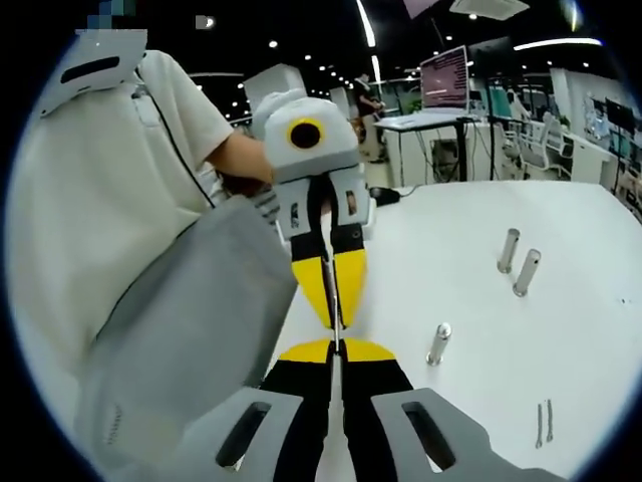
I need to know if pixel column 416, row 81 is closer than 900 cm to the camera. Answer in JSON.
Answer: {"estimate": true}
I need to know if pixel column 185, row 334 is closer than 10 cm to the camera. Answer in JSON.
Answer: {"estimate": false}
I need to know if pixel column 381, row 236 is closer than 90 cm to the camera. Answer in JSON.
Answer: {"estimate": true}
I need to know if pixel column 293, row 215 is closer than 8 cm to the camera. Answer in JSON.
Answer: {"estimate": false}
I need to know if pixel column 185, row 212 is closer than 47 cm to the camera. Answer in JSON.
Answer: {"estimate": true}
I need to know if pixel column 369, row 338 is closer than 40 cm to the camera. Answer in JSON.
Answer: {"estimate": true}
